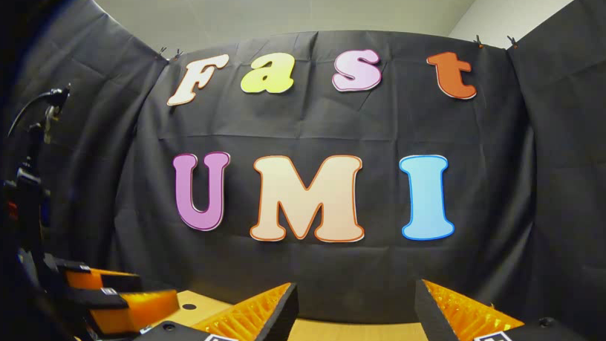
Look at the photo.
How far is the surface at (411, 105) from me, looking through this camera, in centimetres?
81.8 centimetres
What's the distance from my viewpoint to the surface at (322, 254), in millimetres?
736 millimetres
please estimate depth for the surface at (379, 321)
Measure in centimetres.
64.1 centimetres
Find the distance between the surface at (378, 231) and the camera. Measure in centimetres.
71.7 centimetres
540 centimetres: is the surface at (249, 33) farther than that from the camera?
no
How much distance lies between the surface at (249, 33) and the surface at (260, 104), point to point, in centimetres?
238.7 centimetres
